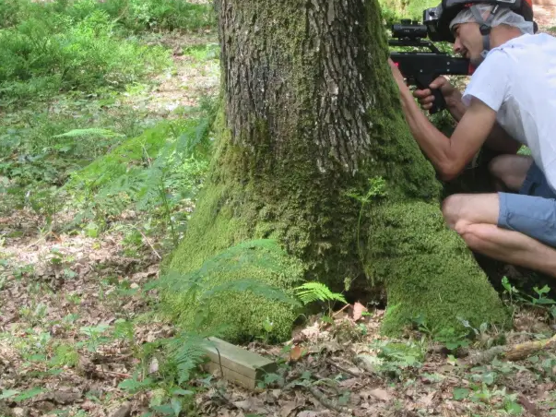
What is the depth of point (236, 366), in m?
3.168
